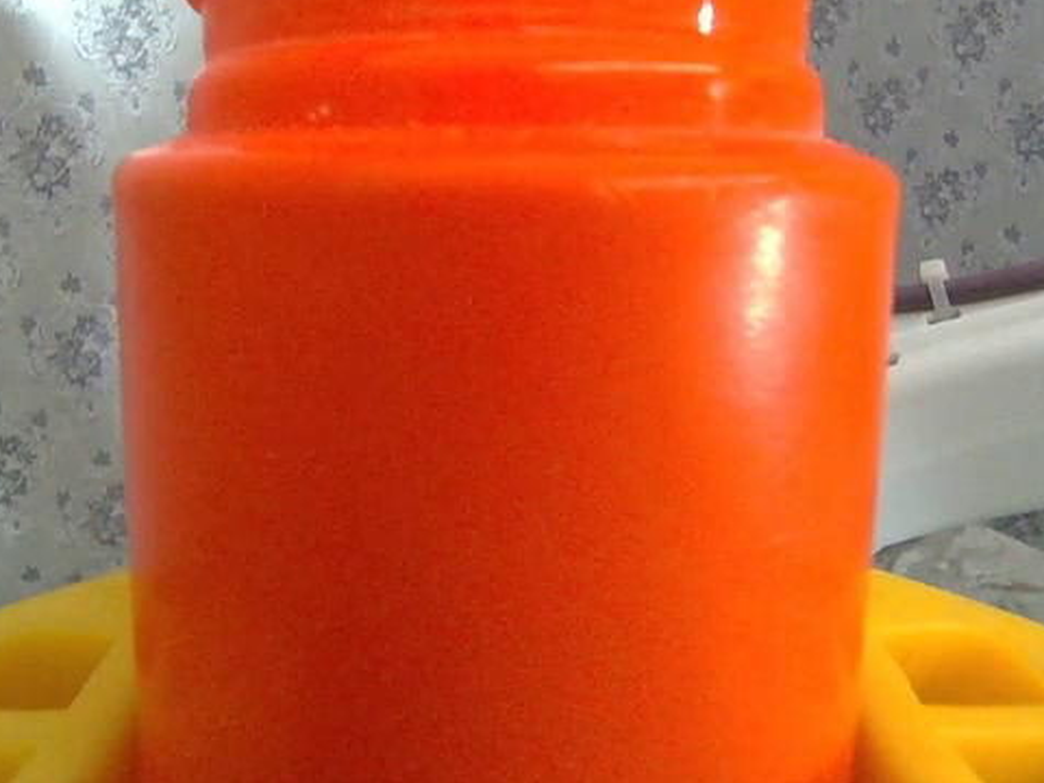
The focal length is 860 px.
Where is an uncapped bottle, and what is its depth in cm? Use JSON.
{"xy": [505, 401], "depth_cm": 4.7}
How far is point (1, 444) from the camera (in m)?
0.53
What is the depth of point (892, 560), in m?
0.61
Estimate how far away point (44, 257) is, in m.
0.52
